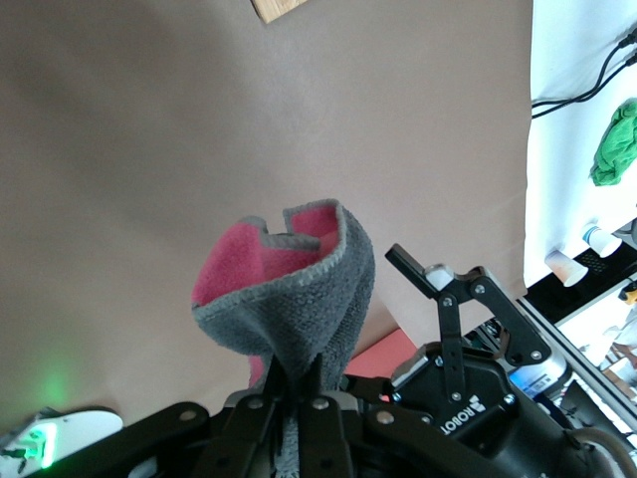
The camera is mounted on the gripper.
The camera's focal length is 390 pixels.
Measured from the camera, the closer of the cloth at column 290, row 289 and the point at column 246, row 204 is the cloth at column 290, row 289.
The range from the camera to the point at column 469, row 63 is 55 cm.
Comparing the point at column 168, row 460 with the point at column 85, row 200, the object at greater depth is the point at column 85, row 200.
